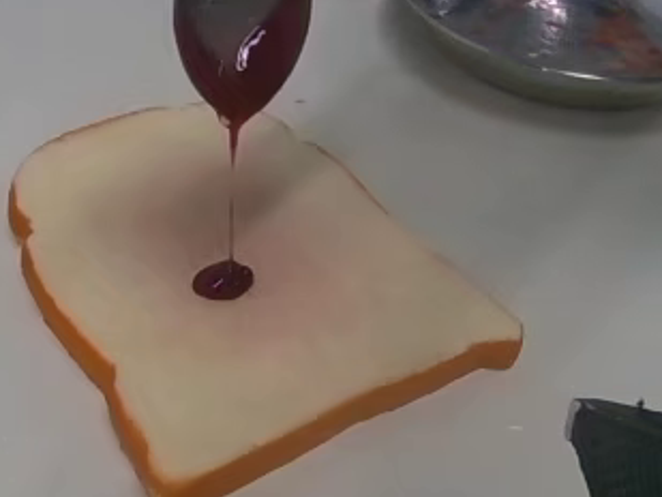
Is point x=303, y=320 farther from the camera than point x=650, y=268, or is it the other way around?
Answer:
point x=650, y=268
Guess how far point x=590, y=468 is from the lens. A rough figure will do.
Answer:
10 cm
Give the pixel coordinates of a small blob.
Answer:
x=221, y=283
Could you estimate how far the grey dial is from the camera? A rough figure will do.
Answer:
I can't find the grey dial in this picture.
